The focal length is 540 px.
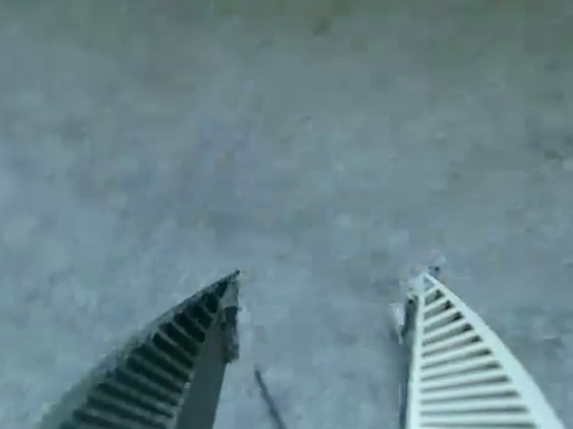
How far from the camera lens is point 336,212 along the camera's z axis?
0.263 metres

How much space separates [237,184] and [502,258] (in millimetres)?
128

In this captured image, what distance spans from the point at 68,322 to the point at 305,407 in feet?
0.414

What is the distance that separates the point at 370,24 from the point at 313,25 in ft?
0.101

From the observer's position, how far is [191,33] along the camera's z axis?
318mm

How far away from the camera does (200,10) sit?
324mm

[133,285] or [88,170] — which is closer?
[133,285]

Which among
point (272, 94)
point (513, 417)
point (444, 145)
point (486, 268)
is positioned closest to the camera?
point (513, 417)

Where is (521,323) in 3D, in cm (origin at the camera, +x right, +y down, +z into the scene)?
(9.6, 4.4, 23.2)

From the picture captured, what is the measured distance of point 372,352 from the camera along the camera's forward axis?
23.9 centimetres

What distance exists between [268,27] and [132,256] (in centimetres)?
14.9

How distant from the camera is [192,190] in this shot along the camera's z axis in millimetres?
282

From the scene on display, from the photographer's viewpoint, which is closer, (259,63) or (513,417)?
(513,417)

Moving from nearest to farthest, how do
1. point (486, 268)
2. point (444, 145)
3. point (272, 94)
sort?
point (486, 268), point (444, 145), point (272, 94)

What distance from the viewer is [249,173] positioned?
0.279 metres

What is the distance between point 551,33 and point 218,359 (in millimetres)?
243

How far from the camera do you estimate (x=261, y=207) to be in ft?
0.890

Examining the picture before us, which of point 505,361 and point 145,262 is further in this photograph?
point 145,262

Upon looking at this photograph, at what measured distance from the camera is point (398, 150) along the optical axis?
26.7 cm

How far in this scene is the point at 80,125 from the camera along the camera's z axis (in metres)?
0.311

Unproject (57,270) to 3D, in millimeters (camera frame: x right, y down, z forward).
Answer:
(-121, 29, 282)

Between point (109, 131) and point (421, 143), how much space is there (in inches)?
6.71

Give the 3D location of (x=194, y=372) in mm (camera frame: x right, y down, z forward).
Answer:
(-17, 29, 101)
